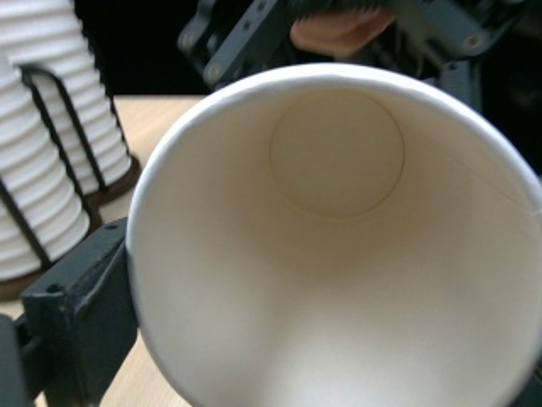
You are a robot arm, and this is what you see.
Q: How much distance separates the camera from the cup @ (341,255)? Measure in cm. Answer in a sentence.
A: From the lens, the cup @ (341,255) is about 11.8cm away.
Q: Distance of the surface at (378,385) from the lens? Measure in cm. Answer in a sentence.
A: The camera sees the surface at (378,385) at a depth of 8.2cm.
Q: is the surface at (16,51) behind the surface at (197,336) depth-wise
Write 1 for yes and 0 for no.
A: 1
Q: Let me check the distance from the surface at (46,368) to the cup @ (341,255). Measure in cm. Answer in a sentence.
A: distance from the surface at (46,368) to the cup @ (341,255) is roughly 8.3cm
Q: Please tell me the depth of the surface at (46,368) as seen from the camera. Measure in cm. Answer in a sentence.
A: The surface at (46,368) is at a depth of 6.1cm.
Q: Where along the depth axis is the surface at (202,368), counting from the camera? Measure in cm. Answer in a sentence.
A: Along the camera's viewing axis, the surface at (202,368) is 7.8cm out.
